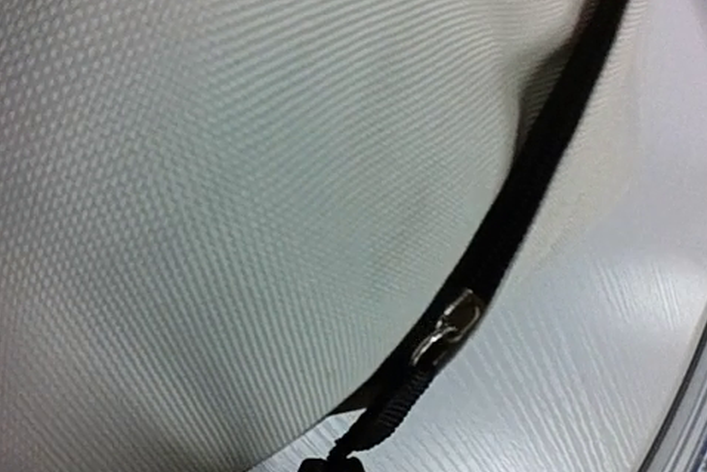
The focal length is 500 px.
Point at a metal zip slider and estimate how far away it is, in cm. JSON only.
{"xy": [462, 315], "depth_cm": 11.5}
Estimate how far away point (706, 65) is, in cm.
27.3
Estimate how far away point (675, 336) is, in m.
0.24
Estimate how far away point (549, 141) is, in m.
0.12
